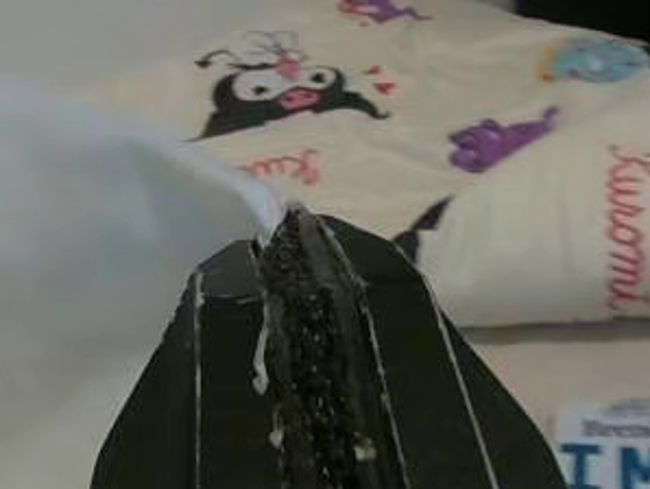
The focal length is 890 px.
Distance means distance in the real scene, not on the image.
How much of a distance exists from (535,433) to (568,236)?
617 millimetres

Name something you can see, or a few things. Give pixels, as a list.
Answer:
- crumpled white tissue (7, 280)

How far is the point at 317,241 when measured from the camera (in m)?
0.092

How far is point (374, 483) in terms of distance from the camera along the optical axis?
66 millimetres

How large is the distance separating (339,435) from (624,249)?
24.58 inches

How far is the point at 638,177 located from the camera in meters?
0.688

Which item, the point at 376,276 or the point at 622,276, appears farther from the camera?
the point at 622,276

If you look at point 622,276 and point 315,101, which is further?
point 315,101

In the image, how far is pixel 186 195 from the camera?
0.120 meters

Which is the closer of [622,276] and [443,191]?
[622,276]

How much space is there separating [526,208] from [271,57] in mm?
451

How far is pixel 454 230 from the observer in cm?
67.7

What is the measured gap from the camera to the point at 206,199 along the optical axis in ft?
0.383

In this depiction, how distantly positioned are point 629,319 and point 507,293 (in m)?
0.102

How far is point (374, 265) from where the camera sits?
0.086 meters

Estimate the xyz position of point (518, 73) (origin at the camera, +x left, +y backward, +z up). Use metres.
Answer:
(-0.203, -0.972, 0.183)

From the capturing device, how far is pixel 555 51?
1.001 metres

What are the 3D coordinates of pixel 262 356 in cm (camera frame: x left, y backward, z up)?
(0.5, -7.5, -0.9)
